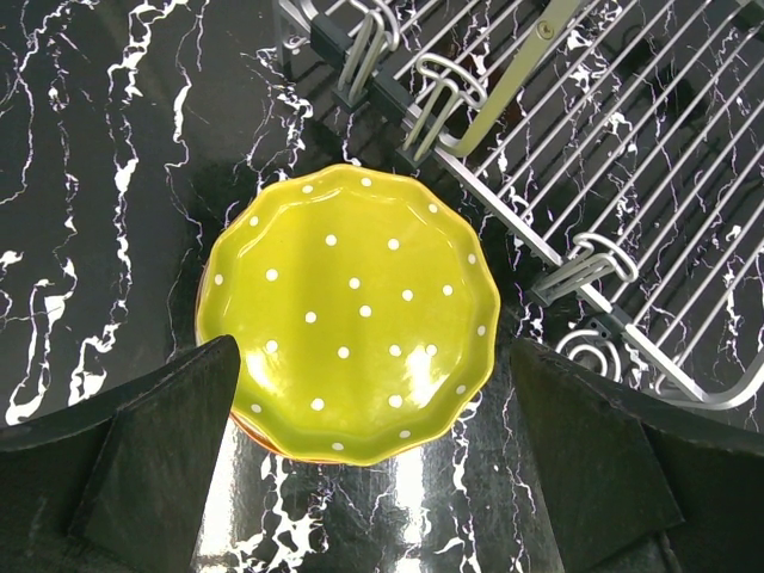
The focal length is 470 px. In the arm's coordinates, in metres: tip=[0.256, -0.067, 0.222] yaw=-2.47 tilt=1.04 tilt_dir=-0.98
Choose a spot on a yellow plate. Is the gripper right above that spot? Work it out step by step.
Yellow plate: at (353, 293)
Where the gripper would land: (343, 359)
Gap right in the image ~ 0.006 m
Gap up in the image ~ 0.044 m
Image right, in the arm's axes = (cos(yaw), sin(yaw)) = (cos(-2.47), sin(-2.47)) = (-0.783, -0.622)
Image up, in the arm's axes = (-sin(yaw), cos(yaw)) = (0.622, -0.783)
Move = gap right * image right + gap up * image up = 0.006 * (-0.783, -0.622) + 0.044 * (0.622, -0.783) = (0.023, -0.038) m
Goal = tip + move = (0.256, -0.067) + (0.023, -0.038) = (0.279, -0.105) m
Distance to move = sqrt(0.023**2 + (-0.038)**2) = 0.044 m
Lined up (within 0.02 m)? 0.044 >= 0.02, so no
